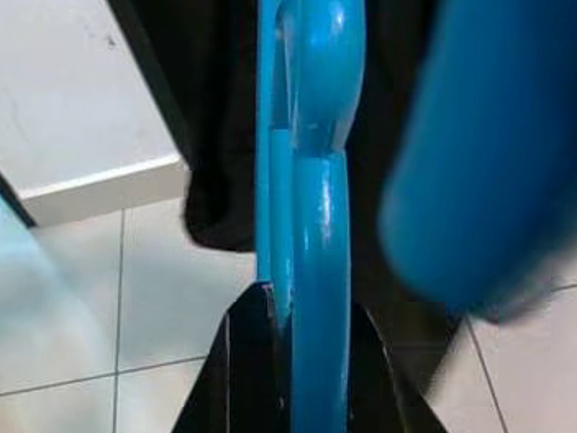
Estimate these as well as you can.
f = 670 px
1. What depth does the camera see the spot at pixel x=92, y=2 at? Answer in a sentence.
The distance from the camera to the spot at pixel x=92, y=2 is 35.4 in.
2. Which is nearer in depth, the spot at pixel x=325, y=355 or the spot at pixel x=135, y=341? Answer in a sentence.
Between the spot at pixel x=325, y=355 and the spot at pixel x=135, y=341, the lens is nearest to the spot at pixel x=325, y=355.
3. What distance is the spot at pixel x=536, y=282 from the camera at? Answer in a sentence.
The picture puts the spot at pixel x=536, y=282 at a depth of 4.6 in.
4. Out of the spot at pixel x=325, y=276 and the spot at pixel x=89, y=46, which one is the farther away? Answer in a sentence.
Between the spot at pixel x=325, y=276 and the spot at pixel x=89, y=46, the more distant from the lens is the spot at pixel x=89, y=46.
